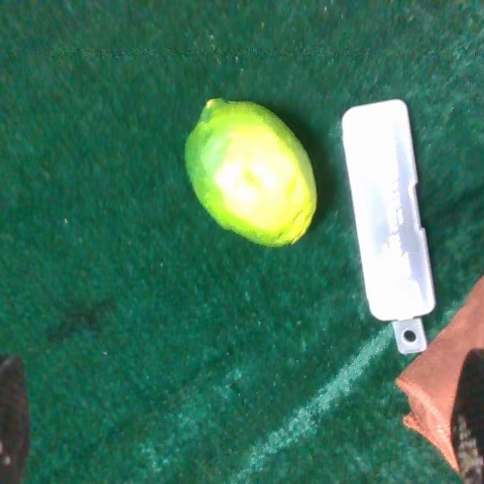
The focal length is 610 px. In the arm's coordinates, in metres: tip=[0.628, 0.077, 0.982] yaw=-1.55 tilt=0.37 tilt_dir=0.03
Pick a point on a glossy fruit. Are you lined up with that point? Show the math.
Glossy fruit: pixel (248, 163)
Where the gripper would land: (225, 279)
Offset right in the image ≈ 0.011 m
Offset up in the image ≈ 0.065 m
Image right, in the arm's axes = (cos(yaw), sin(yaw)) = (cos(-1.55), sin(-1.55)) = (0.021, -1.000)
Image up, in the arm's axes = (-sin(yaw), cos(yaw)) = (1.000, 0.021)
Move = offset right · image right + offset up · image up = 0.011 · (0.021, -1.000) + 0.065 · (1.000, 0.021) = (0.065, -0.010) m
Target = tip + move = (0.628, 0.077) + (0.065, -0.010) = (0.693, 0.067) m
Length of the move = √(0.065² + (-0.010)²) = 0.066 m
Lined up (within 0.02 m)? 0.066 ≥ 0.02, so no
